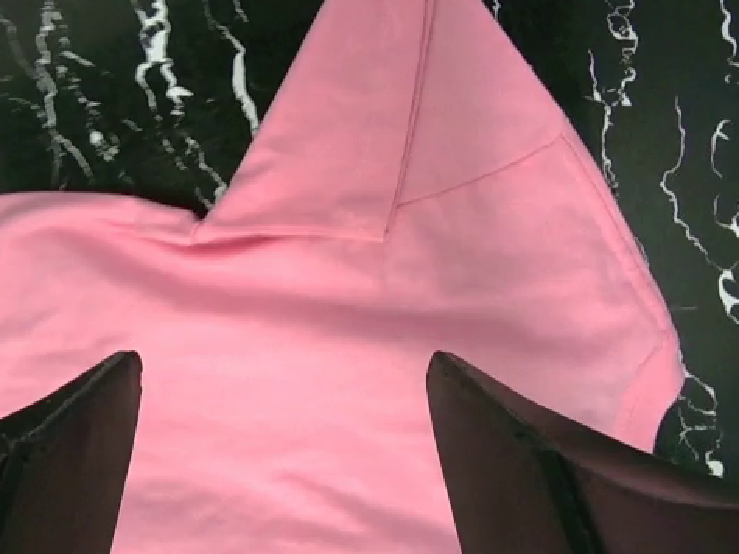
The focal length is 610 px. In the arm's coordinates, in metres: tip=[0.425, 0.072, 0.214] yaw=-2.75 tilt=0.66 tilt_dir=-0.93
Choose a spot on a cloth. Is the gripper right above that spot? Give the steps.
Cloth: at (416, 209)
Spot straight below the gripper: (356, 238)
Gap right in the image ≈ 0.032 m
Gap up in the image ≈ 0.016 m
Image right, in the arm's axes = (cos(yaw), sin(yaw)) = (cos(-2.75), sin(-2.75)) = (-0.924, -0.382)
Image up, in the arm's axes = (-sin(yaw), cos(yaw)) = (0.382, -0.924)
Move = gap right × image right + gap up × image up = 0.032 × (-0.924, -0.382) + 0.016 × (0.382, -0.924) = (-0.023, -0.027) m
New position = tip + move = (0.425, 0.072) + (-0.023, -0.027) = (0.402, 0.045) m
Length of the move = √((-0.023)² + (-0.027)²) = 0.035 m
Lined up (within 0.02 m)? 0.035 ≥ 0.02, so no
